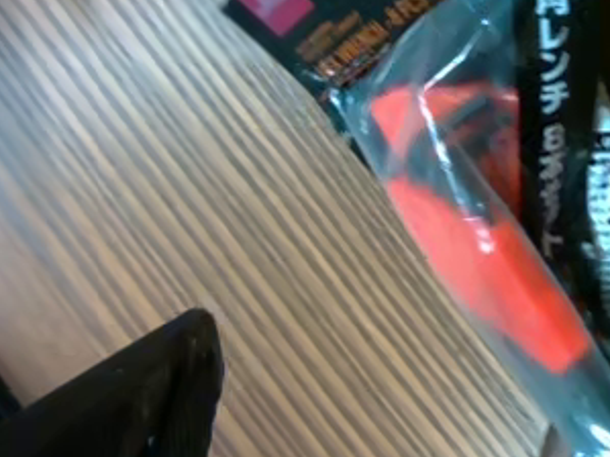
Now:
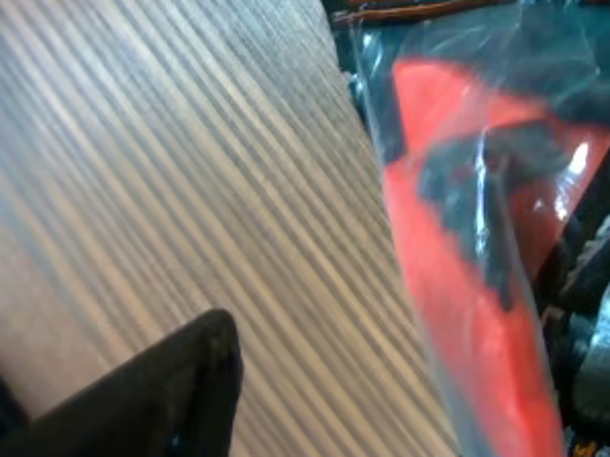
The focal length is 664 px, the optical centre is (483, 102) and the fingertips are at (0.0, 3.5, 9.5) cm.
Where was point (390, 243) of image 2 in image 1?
[381, 239]
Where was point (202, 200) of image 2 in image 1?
[210, 207]
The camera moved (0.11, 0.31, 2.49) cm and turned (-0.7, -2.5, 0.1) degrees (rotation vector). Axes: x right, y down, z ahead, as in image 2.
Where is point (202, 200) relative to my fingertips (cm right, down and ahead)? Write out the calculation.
Match in image 1: (210, 207)
Lens distortion: small
With the camera's turn undone = (210, 207) rotated by (0.7, 2.5, -0.1) degrees = (244, 197)
Shift in x = 244 − 202 = 42 px
Pixels from centre = 244 − 483 = -239 px
Depth = (focal length × move right − pixels from centre × move ahead) / shift = (664 × 0.11 − (-239) × 2.49) / 42 = (73.04 − (-595.11)) / 42 = 668.15 / 42 = 15.9 cm
Right of the camera = (x − centre x) × depth / focal length = (202 − 483) × 15.9 / 664 = -6.7 cm
Down from the camera = (y − centre y) × depth / focal length = (200 − 102) × 15.9 / 664 = 2.3 cm
Offset = (right, down, depth) − fingertips = (-6.7, 2.3, 15.9) − (0.0, 3.5, 9.5) = (-6.7, -1.2, 6.4) cm
Between the fingers? no
